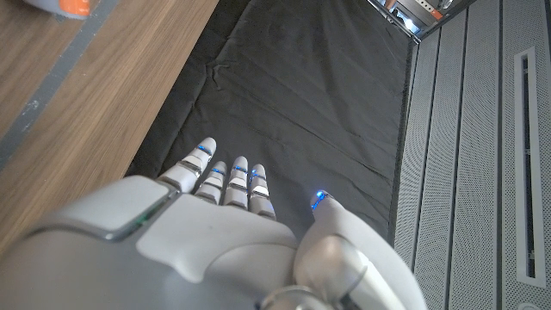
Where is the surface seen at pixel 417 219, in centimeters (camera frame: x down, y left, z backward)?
(38.3, -101.1, -132.8)

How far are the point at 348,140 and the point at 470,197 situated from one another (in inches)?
39.58

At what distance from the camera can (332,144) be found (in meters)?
0.673

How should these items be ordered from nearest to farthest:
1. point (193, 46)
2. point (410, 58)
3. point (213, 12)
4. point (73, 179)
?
1. point (73, 179)
2. point (193, 46)
3. point (213, 12)
4. point (410, 58)

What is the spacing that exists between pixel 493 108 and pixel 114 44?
6.010ft

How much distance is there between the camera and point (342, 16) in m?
0.840

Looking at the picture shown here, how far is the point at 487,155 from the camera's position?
3.668 ft

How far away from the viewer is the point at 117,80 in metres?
0.284

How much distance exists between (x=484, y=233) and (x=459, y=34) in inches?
58.37

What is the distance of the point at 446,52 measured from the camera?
1.605 m

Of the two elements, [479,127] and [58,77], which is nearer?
[58,77]

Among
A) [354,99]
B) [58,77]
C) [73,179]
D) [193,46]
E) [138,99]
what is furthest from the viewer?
[354,99]

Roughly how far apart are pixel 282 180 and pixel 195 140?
0.877ft

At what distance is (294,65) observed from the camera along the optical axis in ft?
2.252

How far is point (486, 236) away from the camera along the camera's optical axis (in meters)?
0.987

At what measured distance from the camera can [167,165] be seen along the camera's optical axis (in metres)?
0.469

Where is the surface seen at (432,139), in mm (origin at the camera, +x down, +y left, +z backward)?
(-138, -1221, -1449)

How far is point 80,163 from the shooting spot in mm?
278

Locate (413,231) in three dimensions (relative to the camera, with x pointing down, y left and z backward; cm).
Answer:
(45.5, -97.7, -131.3)

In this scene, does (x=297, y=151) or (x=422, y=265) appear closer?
(x=297, y=151)

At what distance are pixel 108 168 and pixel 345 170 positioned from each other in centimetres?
64.5

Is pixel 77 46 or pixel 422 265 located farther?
pixel 422 265

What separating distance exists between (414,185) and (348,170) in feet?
3.667
